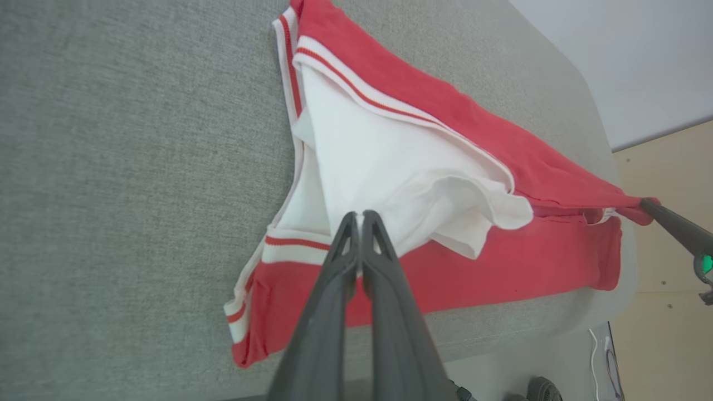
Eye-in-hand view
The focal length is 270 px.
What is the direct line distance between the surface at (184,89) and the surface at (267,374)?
0.145 m
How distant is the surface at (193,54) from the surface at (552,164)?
0.318 m
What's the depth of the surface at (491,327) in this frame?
0.226 m
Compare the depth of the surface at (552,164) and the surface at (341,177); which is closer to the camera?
the surface at (341,177)
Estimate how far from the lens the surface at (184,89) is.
0.122 m
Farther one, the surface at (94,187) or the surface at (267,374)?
the surface at (267,374)
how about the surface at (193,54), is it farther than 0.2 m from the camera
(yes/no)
no
